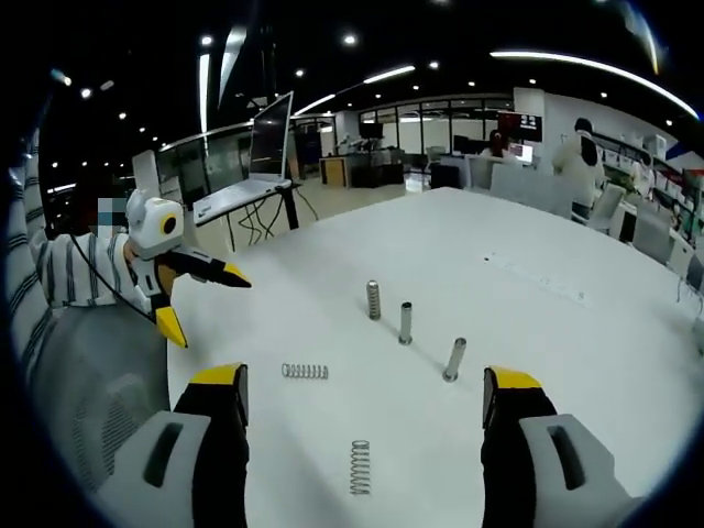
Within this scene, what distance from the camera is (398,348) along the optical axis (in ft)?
0.876

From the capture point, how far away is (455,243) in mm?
503

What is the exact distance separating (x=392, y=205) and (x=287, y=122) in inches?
18.44

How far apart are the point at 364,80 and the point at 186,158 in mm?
4599

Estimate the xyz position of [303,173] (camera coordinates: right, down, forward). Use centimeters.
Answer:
(-146.0, -237.5, 535.5)

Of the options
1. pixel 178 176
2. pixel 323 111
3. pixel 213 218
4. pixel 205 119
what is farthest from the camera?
pixel 323 111

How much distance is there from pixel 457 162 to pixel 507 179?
362.2cm

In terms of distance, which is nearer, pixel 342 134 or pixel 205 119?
pixel 205 119

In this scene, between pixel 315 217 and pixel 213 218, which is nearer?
pixel 213 218

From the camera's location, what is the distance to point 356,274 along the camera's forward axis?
0.421 meters

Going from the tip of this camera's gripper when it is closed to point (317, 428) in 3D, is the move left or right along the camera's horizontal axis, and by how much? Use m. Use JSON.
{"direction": "left", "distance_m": 0.046}

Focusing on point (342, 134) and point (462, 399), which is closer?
point (462, 399)

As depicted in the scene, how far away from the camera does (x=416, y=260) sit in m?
0.451

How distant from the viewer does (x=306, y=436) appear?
0.174 meters

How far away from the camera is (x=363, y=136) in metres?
4.257

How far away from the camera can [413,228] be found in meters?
0.601

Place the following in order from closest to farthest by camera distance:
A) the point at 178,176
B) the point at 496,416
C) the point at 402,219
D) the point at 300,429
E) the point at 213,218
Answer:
1. the point at 496,416
2. the point at 300,429
3. the point at 213,218
4. the point at 402,219
5. the point at 178,176

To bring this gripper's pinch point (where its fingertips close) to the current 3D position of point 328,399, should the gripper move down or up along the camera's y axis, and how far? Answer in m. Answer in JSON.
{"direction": "down", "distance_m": 0.074}

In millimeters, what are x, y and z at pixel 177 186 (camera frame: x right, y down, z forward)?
(-4523, -2014, 4140)

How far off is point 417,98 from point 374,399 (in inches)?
252.78

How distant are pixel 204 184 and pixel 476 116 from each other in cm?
683.6

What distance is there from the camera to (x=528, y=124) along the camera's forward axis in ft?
6.661

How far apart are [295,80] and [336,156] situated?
82.54 inches

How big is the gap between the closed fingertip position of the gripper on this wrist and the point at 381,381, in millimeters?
119

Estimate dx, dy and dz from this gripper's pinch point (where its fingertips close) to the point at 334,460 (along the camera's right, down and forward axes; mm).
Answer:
(-27, 107, 27)

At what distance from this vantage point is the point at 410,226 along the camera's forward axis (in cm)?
61.4

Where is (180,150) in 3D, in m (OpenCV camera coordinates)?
(-4.449, -2.913, 3.881)
